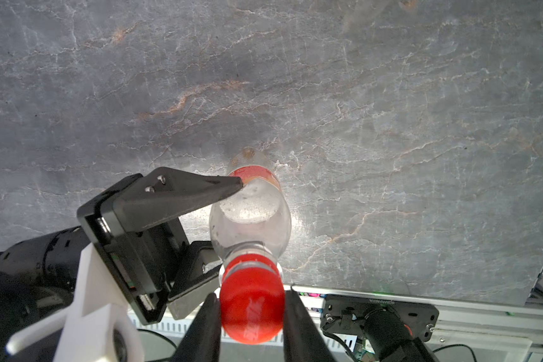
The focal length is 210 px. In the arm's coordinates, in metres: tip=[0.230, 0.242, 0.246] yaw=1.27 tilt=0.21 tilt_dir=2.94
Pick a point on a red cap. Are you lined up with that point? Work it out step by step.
Red cap: at (251, 312)
Going straight down, the gripper lands at: (250, 306)
Error right in the picture ≈ 0.000 m
Error up in the picture ≈ 0.005 m (as if seen from straight overhead; perspective puts the point's pixel below the landing spot)
Picture right, in the arm's axes = (cos(yaw), sin(yaw)) = (cos(1.27), sin(1.27)) = (0.296, 0.955)
Picture up, in the arm's axes = (-sin(yaw), cos(yaw)) = (-0.955, 0.296)
Move = error right × picture right + error up × picture up = 0.000 × (0.296, 0.955) + 0.005 × (-0.955, 0.296) = (-0.005, 0.001) m
Goal = tip + move = (0.230, 0.242) + (-0.005, 0.001) = (0.225, 0.243) m
Distance to move = √((-0.005)² + 0.001²) = 0.005 m
Lined up (within 0.02 m)? 0.005 < 0.02, so yes
